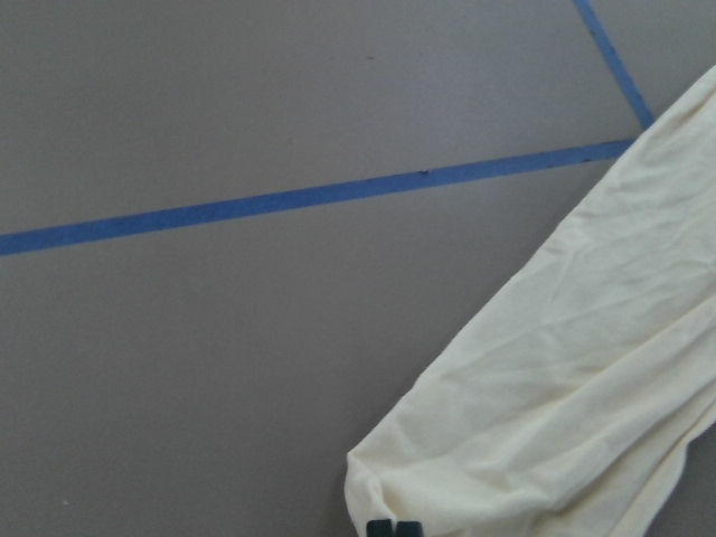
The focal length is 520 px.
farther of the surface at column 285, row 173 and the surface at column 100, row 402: the surface at column 285, row 173
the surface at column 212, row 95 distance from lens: 0.261 metres
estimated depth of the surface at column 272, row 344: 0.212 metres
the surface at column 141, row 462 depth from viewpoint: 0.189 metres
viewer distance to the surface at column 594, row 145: 0.275 metres
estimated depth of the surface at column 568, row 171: 0.266 metres
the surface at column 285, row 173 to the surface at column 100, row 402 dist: 0.125 metres
